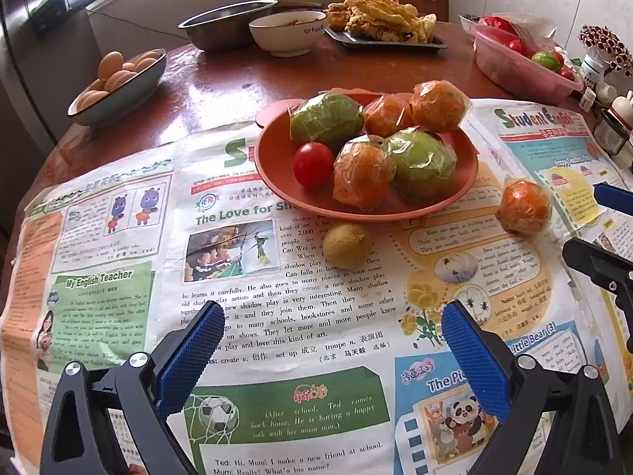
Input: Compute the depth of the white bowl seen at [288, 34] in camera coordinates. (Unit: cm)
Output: approx. 28.4 cm
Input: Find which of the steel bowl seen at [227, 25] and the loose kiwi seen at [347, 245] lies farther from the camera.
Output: the steel bowl
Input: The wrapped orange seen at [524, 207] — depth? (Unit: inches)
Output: approx. 5.8 in
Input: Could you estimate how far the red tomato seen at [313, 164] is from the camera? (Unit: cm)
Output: approx. 16.3 cm
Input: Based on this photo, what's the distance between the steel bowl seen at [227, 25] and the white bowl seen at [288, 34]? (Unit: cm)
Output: approx. 13.2 cm
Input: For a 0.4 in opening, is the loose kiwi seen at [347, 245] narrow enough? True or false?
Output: false
